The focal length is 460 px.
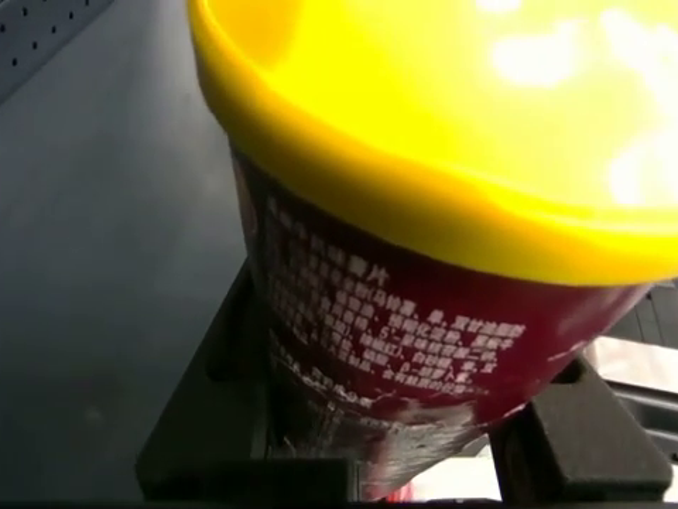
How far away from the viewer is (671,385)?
16.32 inches

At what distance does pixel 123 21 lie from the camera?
0.41 metres

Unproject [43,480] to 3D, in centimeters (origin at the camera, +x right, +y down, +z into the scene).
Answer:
(-12.1, 9.2, 18.5)

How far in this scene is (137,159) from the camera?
302mm

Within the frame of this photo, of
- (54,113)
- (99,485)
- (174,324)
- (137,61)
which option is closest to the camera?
(99,485)

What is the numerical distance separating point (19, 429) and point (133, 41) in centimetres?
32.0

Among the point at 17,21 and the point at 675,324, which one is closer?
the point at 17,21

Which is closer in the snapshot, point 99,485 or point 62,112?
point 99,485

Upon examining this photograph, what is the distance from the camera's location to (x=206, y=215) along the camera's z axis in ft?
0.92

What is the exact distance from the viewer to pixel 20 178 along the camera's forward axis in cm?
27.8

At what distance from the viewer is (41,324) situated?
0.734 ft

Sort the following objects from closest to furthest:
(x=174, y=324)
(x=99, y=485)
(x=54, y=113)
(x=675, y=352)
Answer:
(x=99, y=485) → (x=174, y=324) → (x=54, y=113) → (x=675, y=352)

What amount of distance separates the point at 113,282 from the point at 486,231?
24.5cm

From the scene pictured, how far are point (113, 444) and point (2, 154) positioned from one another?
0.20 meters

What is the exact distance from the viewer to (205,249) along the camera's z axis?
0.873 ft

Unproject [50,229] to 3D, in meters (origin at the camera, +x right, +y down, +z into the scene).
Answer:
(-0.163, -0.014, 0.258)

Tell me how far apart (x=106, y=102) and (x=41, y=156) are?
2.60 inches

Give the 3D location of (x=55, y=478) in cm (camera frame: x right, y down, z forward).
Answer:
(-11.6, 9.2, 18.6)

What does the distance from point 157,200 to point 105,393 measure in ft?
0.40

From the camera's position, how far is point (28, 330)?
0.724ft

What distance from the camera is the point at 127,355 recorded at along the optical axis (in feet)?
0.73

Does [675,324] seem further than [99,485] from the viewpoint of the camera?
Yes

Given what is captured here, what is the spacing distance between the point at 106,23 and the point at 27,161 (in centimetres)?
18.1
